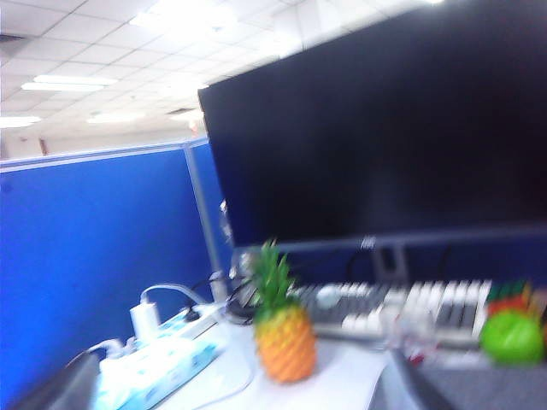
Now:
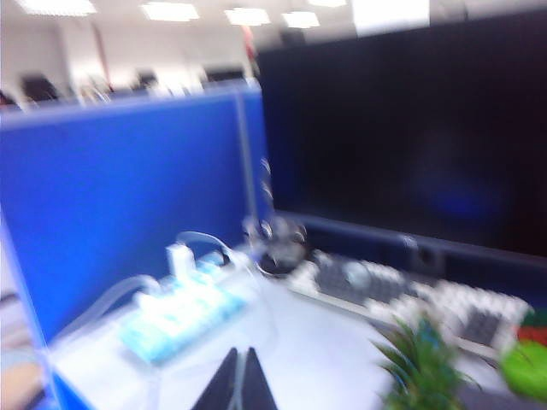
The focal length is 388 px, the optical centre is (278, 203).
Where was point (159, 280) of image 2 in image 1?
[125, 341]
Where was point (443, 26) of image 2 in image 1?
[354, 40]
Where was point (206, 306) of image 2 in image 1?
[175, 351]
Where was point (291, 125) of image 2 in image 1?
[240, 155]
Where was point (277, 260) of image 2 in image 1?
[244, 301]
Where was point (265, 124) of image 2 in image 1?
[215, 160]
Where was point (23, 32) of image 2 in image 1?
out of view
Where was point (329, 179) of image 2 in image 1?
[283, 199]
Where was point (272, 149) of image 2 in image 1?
[225, 183]
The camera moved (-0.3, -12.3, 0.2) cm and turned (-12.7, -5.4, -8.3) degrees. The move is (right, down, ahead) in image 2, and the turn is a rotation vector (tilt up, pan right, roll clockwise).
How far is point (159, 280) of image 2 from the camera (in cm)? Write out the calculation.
In image 1: (125, 341)
Lens distortion: small
Without the rotation = (125, 341) rotated by (12.7, 5.4, 8.3) degrees = (161, 228)
Parallax in y = 228 - 280 = -52 px
Pixels from centre = 228 - 203 = 25 px
Depth = (focal length * move down - pixels from centre * move ahead) / parallax = (388 * (-12.3) - 25 * 0.2) / (-52) = (-4772.4 - 5) / (-52) = -4777.4 / (-52) = 91.9 cm
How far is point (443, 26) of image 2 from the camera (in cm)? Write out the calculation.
In image 1: (354, 40)
Lens distortion: small
Without the rotation = (354, 40) rotated by (12.7, 5.4, 8.3) degrees = (439, -62)
Parallax in y = -62 - 26 = -88 px
Pixels from centre = -62 - 203 = -265 px
Depth = (focal length * move down - pixels from centre * move ahead) / parallax = (388 * (-12.3) - (-265) * 0.2) / (-88) = (-4772.4 - (-53)) / (-88) = -4719.4 / (-88) = 53.6 cm
